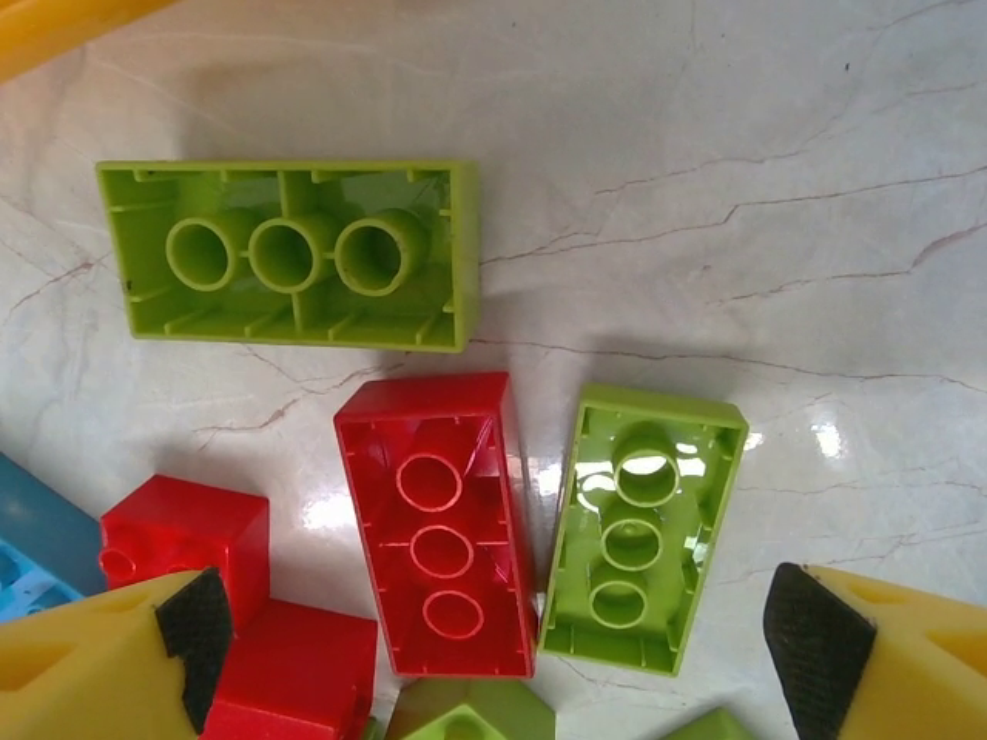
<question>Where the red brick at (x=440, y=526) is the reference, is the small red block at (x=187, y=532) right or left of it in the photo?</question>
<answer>left</answer>
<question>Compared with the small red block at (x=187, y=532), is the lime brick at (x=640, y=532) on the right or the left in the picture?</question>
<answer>right</answer>
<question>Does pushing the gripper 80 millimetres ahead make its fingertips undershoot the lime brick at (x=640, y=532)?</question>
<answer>no</answer>
